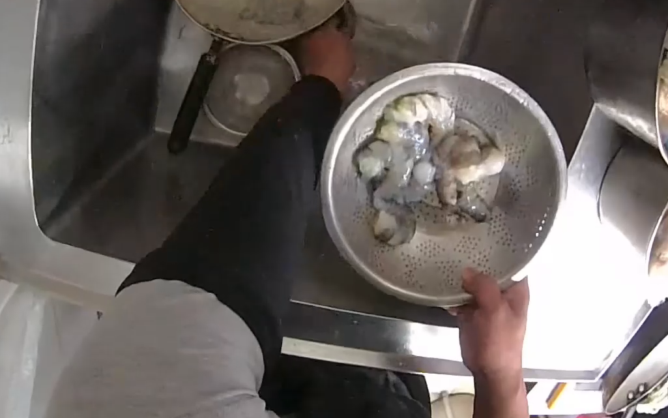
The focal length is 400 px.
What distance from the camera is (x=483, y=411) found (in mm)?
355

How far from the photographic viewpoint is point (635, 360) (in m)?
0.507

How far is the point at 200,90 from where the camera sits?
1.805 ft

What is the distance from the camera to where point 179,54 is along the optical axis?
619mm

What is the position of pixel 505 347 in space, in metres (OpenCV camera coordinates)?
(0.162, 0.128, 0.337)

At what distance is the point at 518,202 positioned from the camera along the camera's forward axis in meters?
0.383

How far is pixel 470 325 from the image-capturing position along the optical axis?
37.5 centimetres

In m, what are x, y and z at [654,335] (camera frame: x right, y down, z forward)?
(0.530, 0.199, 0.475)

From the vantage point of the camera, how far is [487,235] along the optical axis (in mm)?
407

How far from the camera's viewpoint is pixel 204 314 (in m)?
0.184

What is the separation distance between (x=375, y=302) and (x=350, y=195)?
0.417 ft

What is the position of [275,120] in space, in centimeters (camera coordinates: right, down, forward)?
(-6.6, -10.1, 44.3)

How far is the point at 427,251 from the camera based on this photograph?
0.419 m
